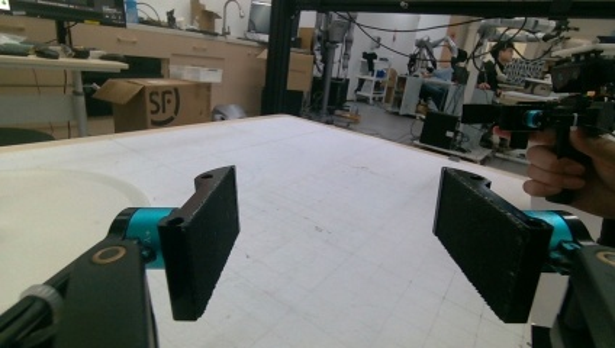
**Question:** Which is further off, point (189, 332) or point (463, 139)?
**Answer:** Point (463, 139) is the farther one.

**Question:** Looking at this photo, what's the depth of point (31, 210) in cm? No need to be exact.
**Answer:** Somewhere near 23 cm.

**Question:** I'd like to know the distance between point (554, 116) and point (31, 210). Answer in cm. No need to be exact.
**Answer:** Looks like 45 cm.

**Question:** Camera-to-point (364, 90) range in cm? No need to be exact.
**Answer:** Depth: 520 cm.

